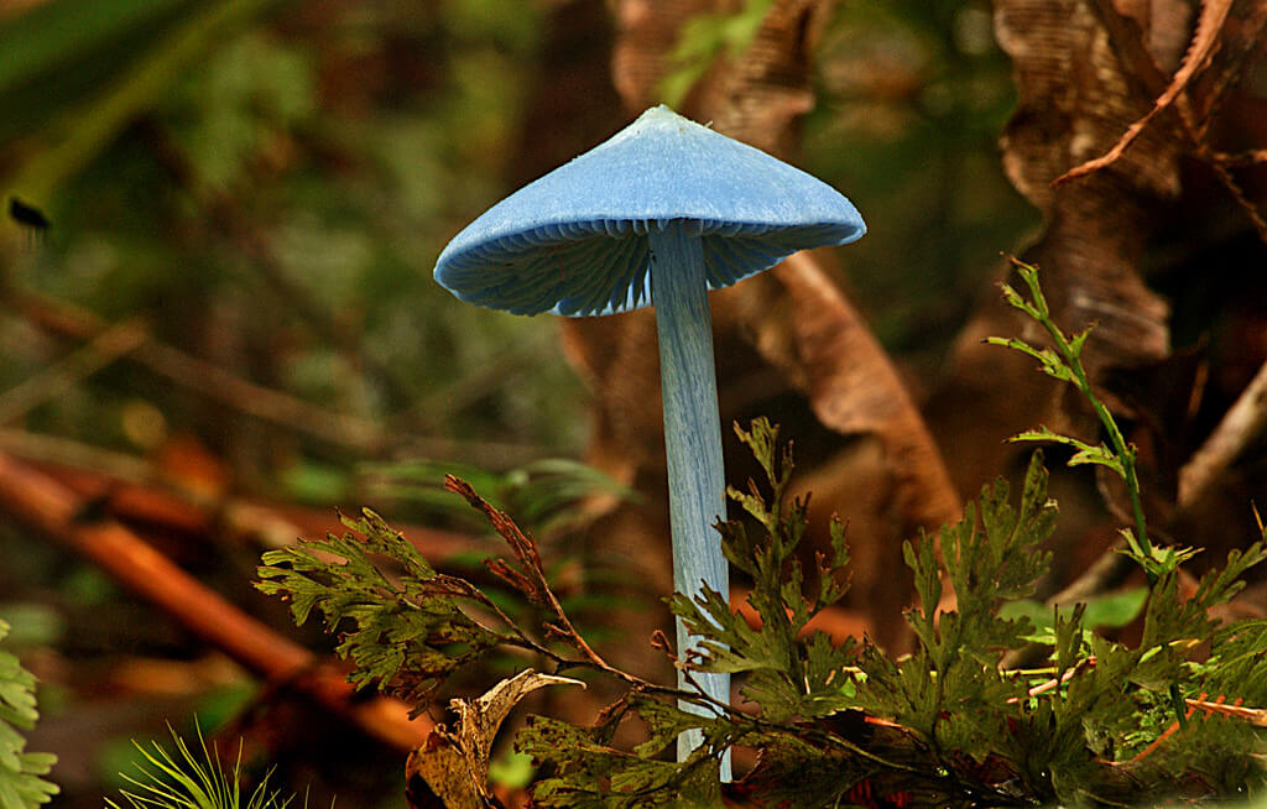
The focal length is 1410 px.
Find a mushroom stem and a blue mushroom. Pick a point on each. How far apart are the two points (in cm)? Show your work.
Mushroom stem: at (689, 436), depth: about 12.1 cm
Blue mushroom: at (668, 264), depth: about 12.1 cm
Difference across the image: about 1.5 cm
Depth difference = 12.1 - 12.1 = 0.0 cm
Straight-line distance = sqrt(difference across the image^2 + depth difference^2) = sqrt(1.5^2 + 0.0^2) = 1.5 cm
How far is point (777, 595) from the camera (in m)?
0.107
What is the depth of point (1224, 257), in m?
0.161
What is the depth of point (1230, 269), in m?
0.160
